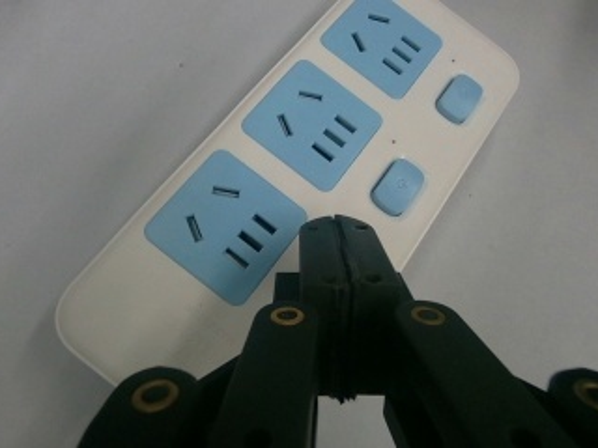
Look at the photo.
1. The blue button located at x=398, y=187 from the white power strip located at x=180, y=308, distance, in cm? Return JSON.
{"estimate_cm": 7.4}
2. In this picture, how far from the camera is the white power strip located at x=180, y=308, in cm? Return JSON.
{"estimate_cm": 10.9}
3. hey which is further back, the blue button located at x=398, y=187 or the point at x=313, y=301
Return JSON.
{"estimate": "blue button located at x=398, y=187"}
4. Kindly provide the distance between the point at x=30, y=344 and the point at x=66, y=83. (Unit: cm) Return JSON.
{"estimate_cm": 9.4}
5. Give an estimate of the distance between the point at x=313, y=301 and the point at x=498, y=316. (Unit: cm) Return JSON.
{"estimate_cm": 11.0}
6. What's the z-distance of the point at x=172, y=79 from the camera, in cm? Return JSON.
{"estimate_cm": 15.7}
